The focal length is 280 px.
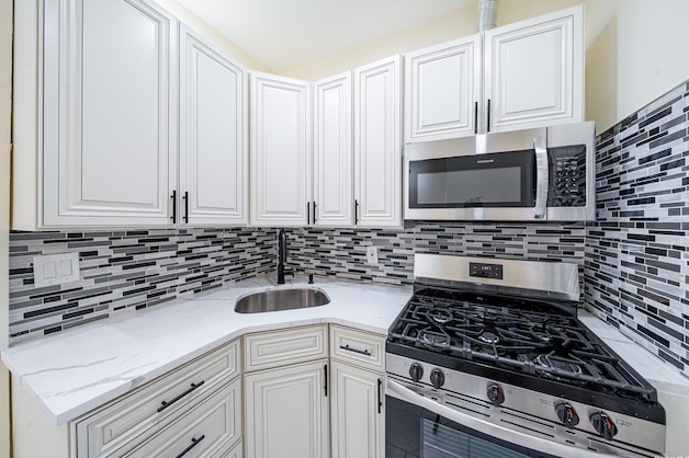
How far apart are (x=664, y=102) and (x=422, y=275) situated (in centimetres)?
114

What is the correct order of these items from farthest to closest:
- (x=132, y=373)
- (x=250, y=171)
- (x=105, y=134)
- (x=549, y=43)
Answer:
(x=250, y=171) → (x=549, y=43) → (x=105, y=134) → (x=132, y=373)

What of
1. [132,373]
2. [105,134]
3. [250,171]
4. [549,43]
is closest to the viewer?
[132,373]

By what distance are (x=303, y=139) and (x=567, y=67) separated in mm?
1336

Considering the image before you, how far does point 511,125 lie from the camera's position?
1.27 meters

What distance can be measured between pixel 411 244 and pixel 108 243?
162 centimetres

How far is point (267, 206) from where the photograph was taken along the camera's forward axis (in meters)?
1.65

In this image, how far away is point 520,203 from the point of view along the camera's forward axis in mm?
1222

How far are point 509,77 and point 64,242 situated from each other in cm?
204

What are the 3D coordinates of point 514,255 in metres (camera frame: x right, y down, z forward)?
(0.94, 0.15, 1.55)

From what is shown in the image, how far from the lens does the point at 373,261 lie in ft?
6.35

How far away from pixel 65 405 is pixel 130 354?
27 centimetres

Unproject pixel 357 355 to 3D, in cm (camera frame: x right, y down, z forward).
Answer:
(6, 58, 128)

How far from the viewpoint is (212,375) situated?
107cm

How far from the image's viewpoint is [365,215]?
1.61 m

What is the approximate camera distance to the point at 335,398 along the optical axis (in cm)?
135

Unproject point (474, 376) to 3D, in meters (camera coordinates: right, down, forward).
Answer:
(0.44, 0.49, 0.94)

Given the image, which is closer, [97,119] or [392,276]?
[97,119]

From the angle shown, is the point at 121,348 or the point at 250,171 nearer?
the point at 121,348

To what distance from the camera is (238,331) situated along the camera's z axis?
1162 mm

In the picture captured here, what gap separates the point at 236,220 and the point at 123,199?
55 cm

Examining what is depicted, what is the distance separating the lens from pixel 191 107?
4.21 feet

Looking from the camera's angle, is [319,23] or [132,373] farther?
[319,23]
